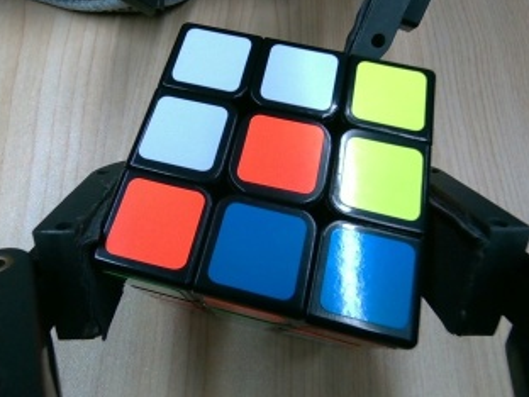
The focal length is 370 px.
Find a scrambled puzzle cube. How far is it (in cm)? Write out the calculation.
Pixel: (267, 221)
Endpoints: (132, 156), (424, 214)
Size in the image = √((424 − 132)² + (214 − 156)²) = 298 px
Real size ≈ 5.1 cm
Depth = focal length × real size ÷ size in the image = 370 × 5.1 ÷ 298 = 6.3 cm
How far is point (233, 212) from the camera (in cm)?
6.1
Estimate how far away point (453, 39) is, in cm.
15.6
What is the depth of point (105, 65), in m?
0.148
